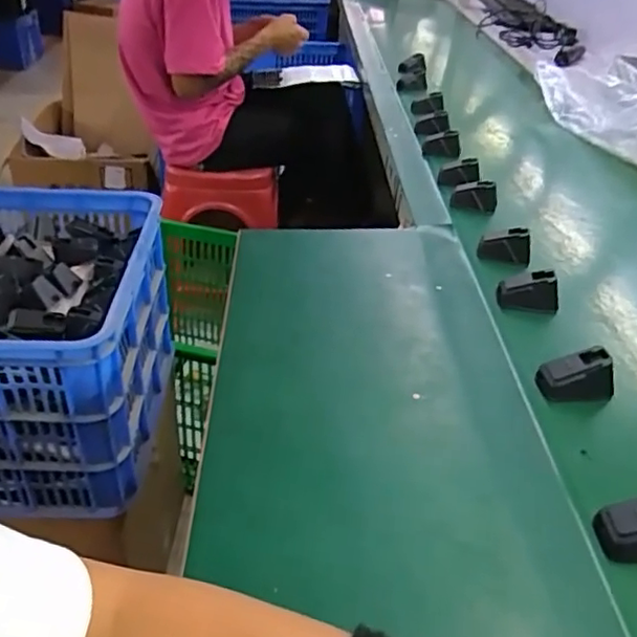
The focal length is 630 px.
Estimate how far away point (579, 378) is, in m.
0.587
